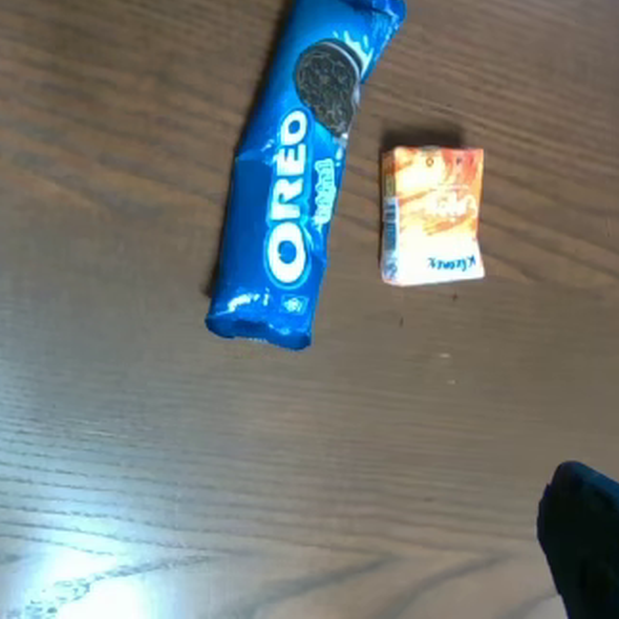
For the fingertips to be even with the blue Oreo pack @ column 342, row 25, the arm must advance 26 centimeters.
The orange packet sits 27 centimeters from the gripper's fingertips.
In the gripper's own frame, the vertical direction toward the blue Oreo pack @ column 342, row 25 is up.
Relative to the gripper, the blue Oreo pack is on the right.
